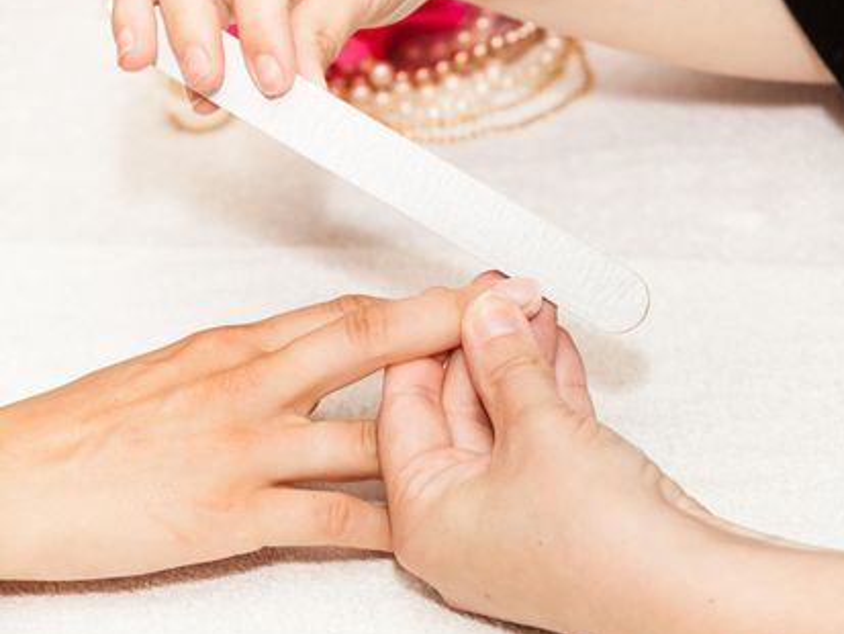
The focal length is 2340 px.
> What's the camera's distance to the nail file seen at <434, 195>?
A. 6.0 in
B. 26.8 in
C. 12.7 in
B
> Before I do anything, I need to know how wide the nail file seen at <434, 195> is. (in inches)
0.7 in.
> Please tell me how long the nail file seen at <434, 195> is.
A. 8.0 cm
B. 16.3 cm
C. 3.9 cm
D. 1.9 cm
B
